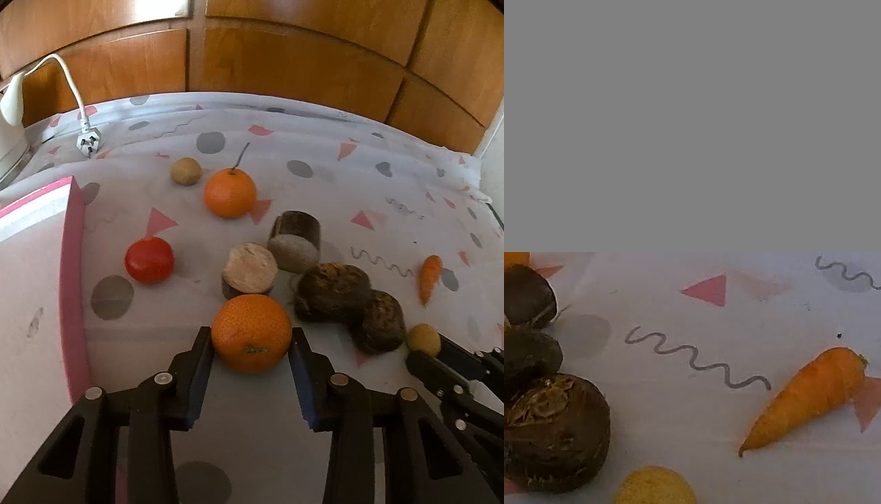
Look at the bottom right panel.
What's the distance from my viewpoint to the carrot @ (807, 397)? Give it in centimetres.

14.0

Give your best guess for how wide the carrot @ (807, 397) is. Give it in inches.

0.6

